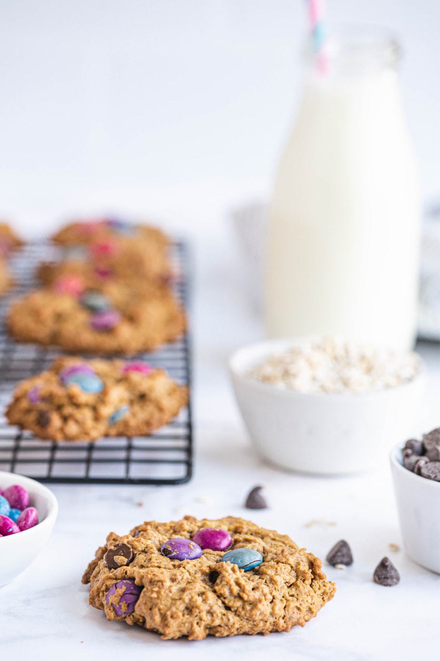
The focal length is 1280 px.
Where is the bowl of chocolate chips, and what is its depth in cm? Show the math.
Position in the image: (419, 497)
Edges: (415, 439), (425, 567)
Apparent span = √((425 − 415)² + (567 − 439)²) = 128 px
Physical span ≈ 4.9 cm
Depth = focal length × physical span ÷ apparent span = 1280 × 4.9 ÷ 128 = 49.0 cm
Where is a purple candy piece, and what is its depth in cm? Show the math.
Position in the image: (213, 538)
Edges: (193, 537), (232, 540)
Apparent span = √((232 − 193)² + (540 − 537)²) = 39 px
Physical span ≈ 1.5 cm
Depth = focal length × physical span ÷ apparent span = 1280 × 1.5 ÷ 39 = 49.2 cm
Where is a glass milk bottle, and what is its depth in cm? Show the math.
Position in the image: (346, 206)
Edges: (341, 336), (357, 34)
Apparent span = √((357 − 341)² + (336 − 34)²) = 302 px
Physical span ≈ 15.9 cm
Depth = focal length × physical span ÷ apparent span = 1280 × 15.9 ÷ 302 = 67.4 cm
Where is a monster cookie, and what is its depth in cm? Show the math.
Position in the image: (205, 579)
Edges: (85, 574), (333, 584)
Apparent span = √((333 − 85)² + (584 − 574)²) = 248 px
Physical span ≈ 8.8 cm
Depth = focal length × physical span ÷ apparent span = 1280 × 8.8 ÷ 248 = 45.4 cm
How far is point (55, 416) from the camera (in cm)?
55.7
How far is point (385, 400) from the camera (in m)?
0.552
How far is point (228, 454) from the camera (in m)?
0.597
